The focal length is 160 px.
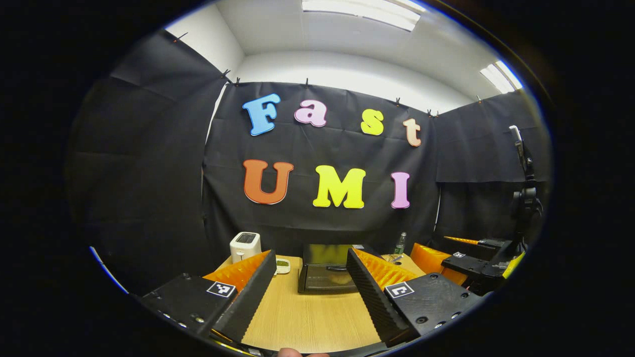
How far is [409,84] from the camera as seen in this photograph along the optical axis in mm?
1113

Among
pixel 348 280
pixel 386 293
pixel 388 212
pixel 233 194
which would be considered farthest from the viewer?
pixel 388 212

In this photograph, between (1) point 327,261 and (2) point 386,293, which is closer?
(2) point 386,293

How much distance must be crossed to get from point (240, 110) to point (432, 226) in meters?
1.643

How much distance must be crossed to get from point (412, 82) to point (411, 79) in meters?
0.039

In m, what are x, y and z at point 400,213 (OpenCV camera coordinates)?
(0.572, 0.268, 0.967)

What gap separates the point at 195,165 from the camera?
66.3cm

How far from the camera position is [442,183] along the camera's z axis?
957mm

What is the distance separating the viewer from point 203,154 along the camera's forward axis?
2.362ft

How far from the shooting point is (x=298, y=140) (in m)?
0.935

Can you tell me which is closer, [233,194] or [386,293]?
[386,293]

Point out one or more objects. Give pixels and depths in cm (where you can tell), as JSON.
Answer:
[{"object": "black electric oven", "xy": [324, 272], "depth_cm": 43.7}, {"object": "wooden table", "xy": [307, 319]}, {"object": "white toaster", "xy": [246, 245], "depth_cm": 55.1}, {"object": "small white dish", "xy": [283, 265], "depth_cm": 64.7}]

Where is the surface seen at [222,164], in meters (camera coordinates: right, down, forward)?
(-0.556, -0.097, 0.814)

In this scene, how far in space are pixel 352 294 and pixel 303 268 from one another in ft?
0.781

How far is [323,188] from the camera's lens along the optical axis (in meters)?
0.938

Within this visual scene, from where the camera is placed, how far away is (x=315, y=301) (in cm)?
38.7

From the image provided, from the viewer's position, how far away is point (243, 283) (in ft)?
0.243

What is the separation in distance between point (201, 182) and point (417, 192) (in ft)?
4.563
